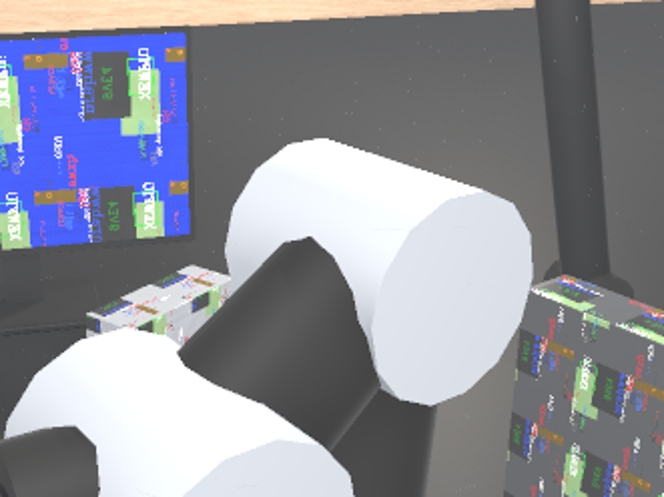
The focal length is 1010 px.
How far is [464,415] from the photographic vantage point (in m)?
1.24

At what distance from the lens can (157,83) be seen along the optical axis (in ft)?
4.62

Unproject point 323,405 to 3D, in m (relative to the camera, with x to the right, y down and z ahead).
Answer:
(-0.004, 0.070, 0.449)

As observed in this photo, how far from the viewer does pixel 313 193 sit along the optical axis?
510mm

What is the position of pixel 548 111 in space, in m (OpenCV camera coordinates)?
(0.217, -0.139, 1.045)

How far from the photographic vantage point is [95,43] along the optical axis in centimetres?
136.0

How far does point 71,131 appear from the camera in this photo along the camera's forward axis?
4.569 feet

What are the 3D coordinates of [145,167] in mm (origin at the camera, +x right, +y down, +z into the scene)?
(-272, -119, 1445)

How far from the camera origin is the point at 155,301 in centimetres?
102.1

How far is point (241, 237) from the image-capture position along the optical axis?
1.761ft

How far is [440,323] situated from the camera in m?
0.49

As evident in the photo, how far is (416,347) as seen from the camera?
488 millimetres
